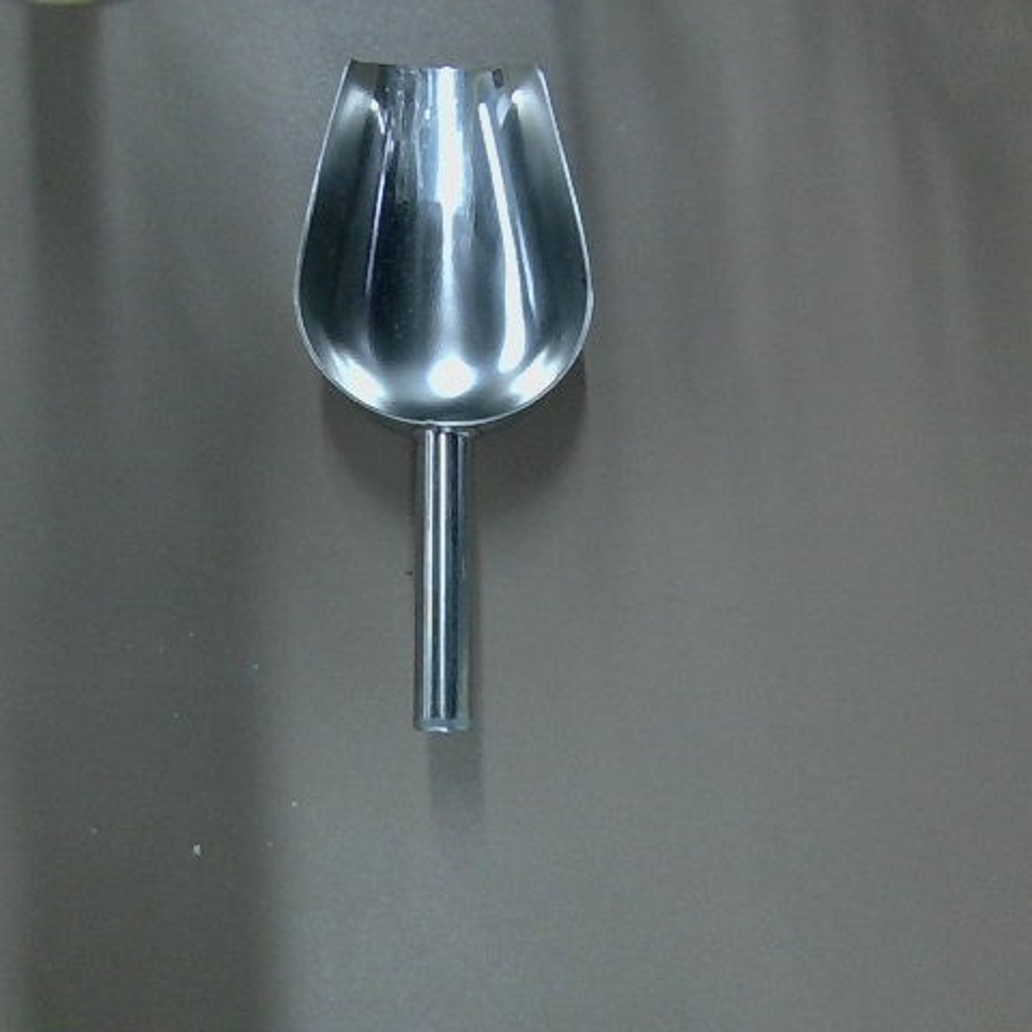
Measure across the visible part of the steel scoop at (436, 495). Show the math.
Real size ≈ 23.0 cm
Endpoints: (428, 732), (452, 68)
Apparent size = √((452 - 428)² + (732 - 68)²) = 664 px
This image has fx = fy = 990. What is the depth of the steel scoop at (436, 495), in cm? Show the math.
Distance = focal length × real size / apparent size = 990 × 23.0 / 664 = 34.3 cm
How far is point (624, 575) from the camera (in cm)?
35.8
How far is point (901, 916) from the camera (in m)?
0.354
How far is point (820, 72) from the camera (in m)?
0.372
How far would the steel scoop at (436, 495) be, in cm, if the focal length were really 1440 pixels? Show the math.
Distance = focal length × real size / apparent size = 1440 × 23.0 / 664 = 49.9 cm
